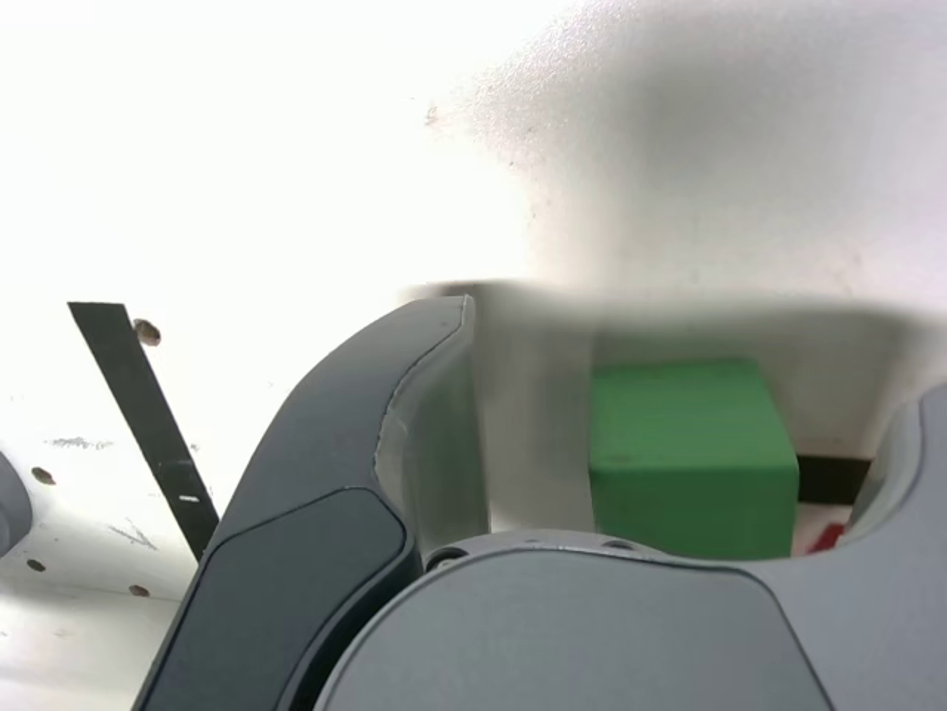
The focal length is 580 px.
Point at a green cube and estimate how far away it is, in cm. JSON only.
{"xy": [691, 458], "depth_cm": 11.7}
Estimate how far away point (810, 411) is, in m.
0.148
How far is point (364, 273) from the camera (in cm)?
14.9
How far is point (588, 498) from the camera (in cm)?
17.8
